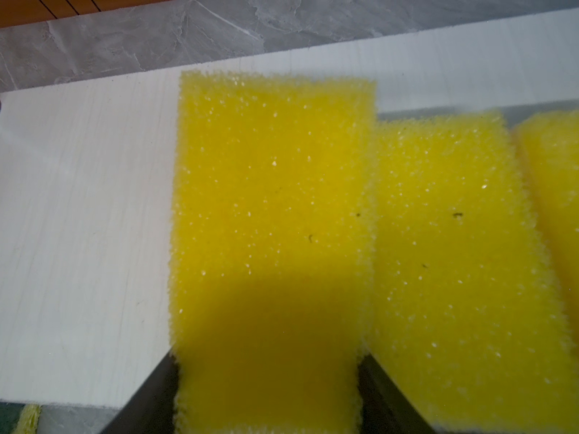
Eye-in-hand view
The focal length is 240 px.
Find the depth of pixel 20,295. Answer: 13.4 centimetres
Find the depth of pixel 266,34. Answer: 25.9 centimetres
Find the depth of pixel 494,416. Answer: 9.0 centimetres
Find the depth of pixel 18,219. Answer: 14.8 centimetres
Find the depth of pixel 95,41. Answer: 28.2 centimetres
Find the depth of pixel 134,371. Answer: 11.9 centimetres
